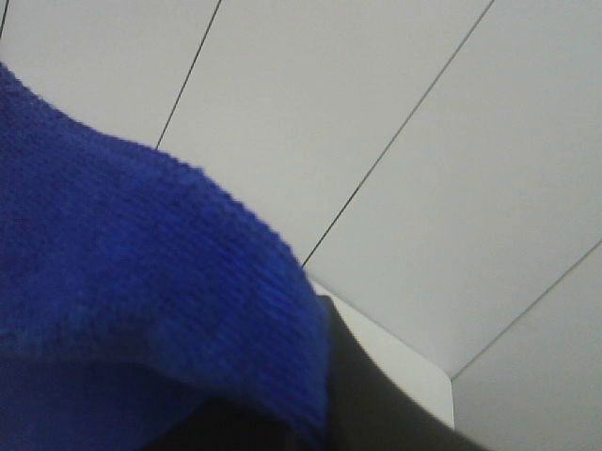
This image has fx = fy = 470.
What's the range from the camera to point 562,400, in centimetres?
81.7
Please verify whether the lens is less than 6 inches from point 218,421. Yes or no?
Yes
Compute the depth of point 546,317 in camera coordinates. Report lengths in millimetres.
771
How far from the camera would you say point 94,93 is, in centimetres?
94.9
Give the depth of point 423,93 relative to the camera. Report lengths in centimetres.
70.8
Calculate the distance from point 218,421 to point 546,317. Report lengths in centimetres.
82.7
